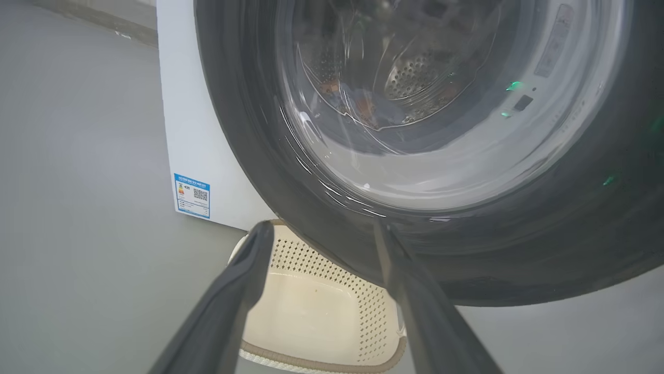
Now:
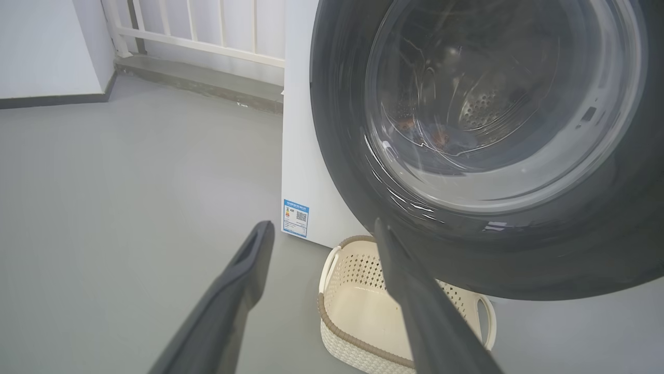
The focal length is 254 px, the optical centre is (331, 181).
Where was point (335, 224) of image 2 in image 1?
[242, 204]
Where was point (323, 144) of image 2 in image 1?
[222, 106]
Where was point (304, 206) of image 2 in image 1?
[204, 183]
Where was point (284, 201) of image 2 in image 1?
[175, 176]
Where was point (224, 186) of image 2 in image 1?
[92, 150]
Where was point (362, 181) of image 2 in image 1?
[276, 157]
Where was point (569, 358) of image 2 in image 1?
[463, 317]
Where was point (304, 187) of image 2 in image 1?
[201, 160]
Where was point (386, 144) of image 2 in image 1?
[304, 117]
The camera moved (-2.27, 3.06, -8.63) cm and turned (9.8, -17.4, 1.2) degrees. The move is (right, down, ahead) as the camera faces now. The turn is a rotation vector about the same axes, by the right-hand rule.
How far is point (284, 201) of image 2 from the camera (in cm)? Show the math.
Match in image 1: (175, 176)
Lens distortion: small
With the camera's turn undone = (175, 176) rotated by (-9.8, 17.4, -1.2) degrees = (266, 220)
Parallax in y = 220 − 201 = 19 px
Pixels from centre = 220 − 181 = 39 px
Depth = (focal length × move down − pixels from centre × move ahead) / parallax = (254 × 3.06 − 39 × (-8.63)) / 19 = (777.24 − (-336.57)) / 19 = 1113.81 / 19 = 58.6 cm
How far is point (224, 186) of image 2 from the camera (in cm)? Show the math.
Match in image 1: (92, 150)
Lens distortion: too large to triangulate
Estimated depth ≈ 78.5 cm
